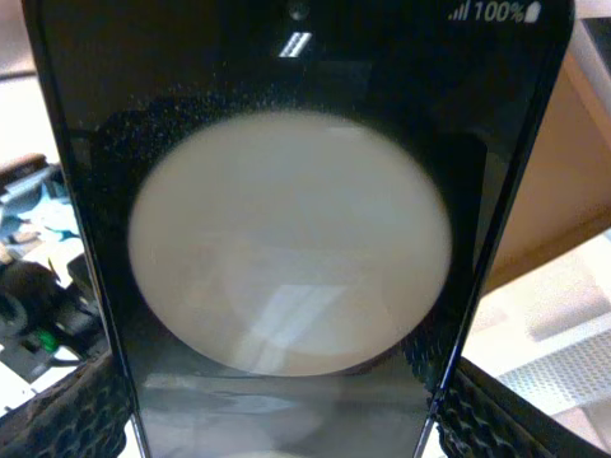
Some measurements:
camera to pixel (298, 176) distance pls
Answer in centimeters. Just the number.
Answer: 7.1
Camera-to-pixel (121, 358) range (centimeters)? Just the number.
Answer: 8.8
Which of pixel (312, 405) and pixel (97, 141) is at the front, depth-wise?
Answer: pixel (97, 141)
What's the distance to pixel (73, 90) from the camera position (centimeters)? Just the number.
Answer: 6.3
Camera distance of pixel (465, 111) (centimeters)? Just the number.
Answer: 6.7
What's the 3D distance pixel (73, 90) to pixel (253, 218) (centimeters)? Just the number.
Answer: 3.5
